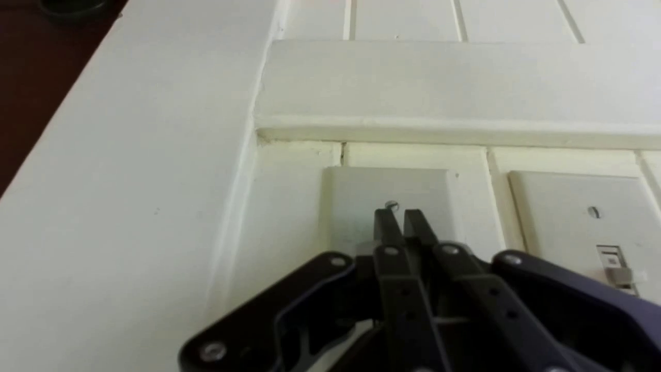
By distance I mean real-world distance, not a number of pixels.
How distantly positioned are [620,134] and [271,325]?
0.211 meters

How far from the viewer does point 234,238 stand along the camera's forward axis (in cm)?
18.0

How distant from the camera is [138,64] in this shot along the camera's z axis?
23.2cm

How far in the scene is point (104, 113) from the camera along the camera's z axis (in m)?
0.210

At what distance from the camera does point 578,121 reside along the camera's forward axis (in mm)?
203

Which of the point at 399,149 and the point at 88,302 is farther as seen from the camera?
the point at 399,149

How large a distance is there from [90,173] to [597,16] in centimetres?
35.5

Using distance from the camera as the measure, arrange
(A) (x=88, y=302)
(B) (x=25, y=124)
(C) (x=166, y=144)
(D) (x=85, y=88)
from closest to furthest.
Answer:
(A) (x=88, y=302) < (C) (x=166, y=144) < (D) (x=85, y=88) < (B) (x=25, y=124)

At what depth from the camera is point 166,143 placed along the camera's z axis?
198mm

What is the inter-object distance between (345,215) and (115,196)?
0.110 meters

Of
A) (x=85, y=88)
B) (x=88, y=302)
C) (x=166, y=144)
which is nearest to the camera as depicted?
(x=88, y=302)

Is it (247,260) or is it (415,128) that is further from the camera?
(415,128)

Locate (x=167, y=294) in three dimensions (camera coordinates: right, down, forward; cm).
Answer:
(-6.8, 4.4, 15.5)

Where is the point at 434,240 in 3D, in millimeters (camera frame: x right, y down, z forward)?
(37, 19, 136)

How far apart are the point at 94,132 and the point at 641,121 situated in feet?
0.959

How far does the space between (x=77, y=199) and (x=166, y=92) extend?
2.99 inches

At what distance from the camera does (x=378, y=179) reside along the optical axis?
19.9 centimetres

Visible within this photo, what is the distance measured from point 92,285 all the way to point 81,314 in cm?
1.2

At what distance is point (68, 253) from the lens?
0.540 ft

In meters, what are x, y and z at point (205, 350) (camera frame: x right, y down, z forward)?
(-0.028, 0.036, 0.085)

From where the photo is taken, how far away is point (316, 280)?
0.360ft

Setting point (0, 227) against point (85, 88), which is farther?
point (85, 88)

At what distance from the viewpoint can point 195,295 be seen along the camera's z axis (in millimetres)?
155
